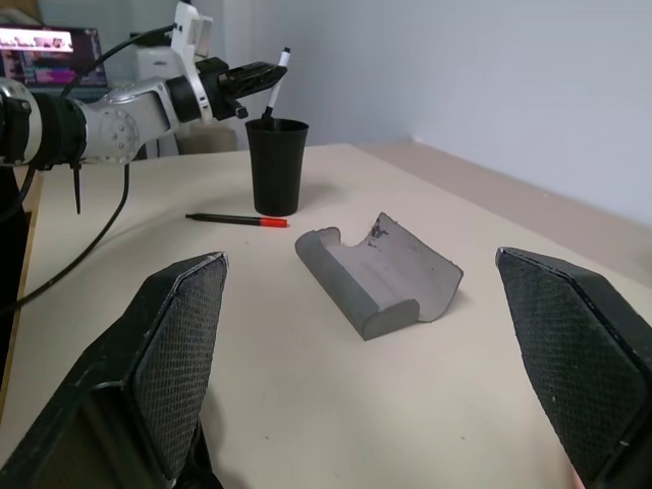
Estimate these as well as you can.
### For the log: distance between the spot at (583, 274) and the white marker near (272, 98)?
0.476 m

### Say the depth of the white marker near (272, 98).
0.498 m

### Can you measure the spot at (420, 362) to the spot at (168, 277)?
0.276 m

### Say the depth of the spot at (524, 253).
0.091 m

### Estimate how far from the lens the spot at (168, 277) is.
0.076 m

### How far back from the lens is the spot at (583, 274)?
0.074 m

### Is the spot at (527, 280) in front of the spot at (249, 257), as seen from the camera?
Yes

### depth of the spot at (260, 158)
0.491 m

